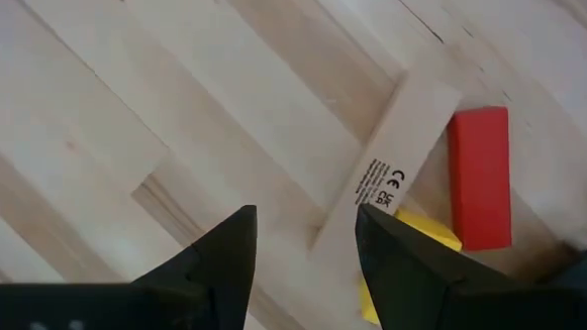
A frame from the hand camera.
Is the gap between the gripper fingertips and the red block at x=480, y=177 at most 3.1 inches, measured in a straight line? (Y/N)
N.
Would a straight-line move of 2 inches from the gripper's fingertips be too short to reach the plain wood bar at x=394, y=167? (Y/N)
Y.
